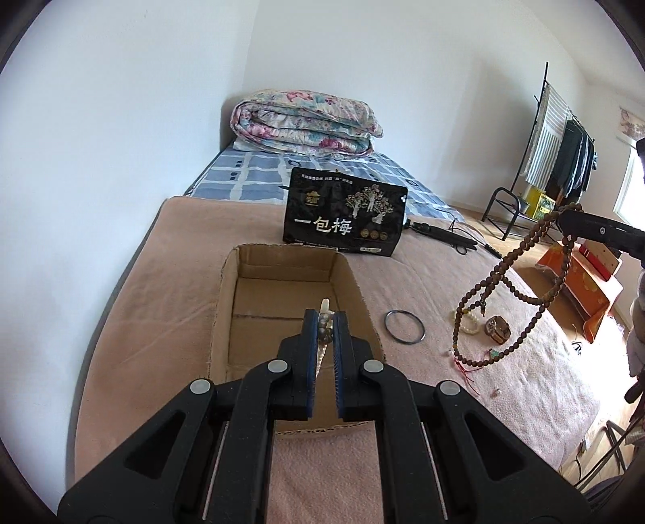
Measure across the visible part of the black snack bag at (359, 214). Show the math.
Physical size ≈ 23.4 cm
Endpoints: (286, 203), (403, 221)
Size in pixels = √((403 − 286)² + (221 − 203)²) = 118 px
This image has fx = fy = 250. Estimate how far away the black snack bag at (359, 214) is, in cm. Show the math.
Depth = focal length × physical size / size in pixels = 250 × 23.4 / 118 = 49.6 cm
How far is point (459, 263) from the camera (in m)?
0.564
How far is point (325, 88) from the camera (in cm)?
134.1
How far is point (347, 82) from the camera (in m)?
1.330
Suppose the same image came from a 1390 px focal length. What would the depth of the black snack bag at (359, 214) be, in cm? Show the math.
Depth = focal length × physical size / size in pixels = 1390 × 23.4 / 118 = 275.6 cm
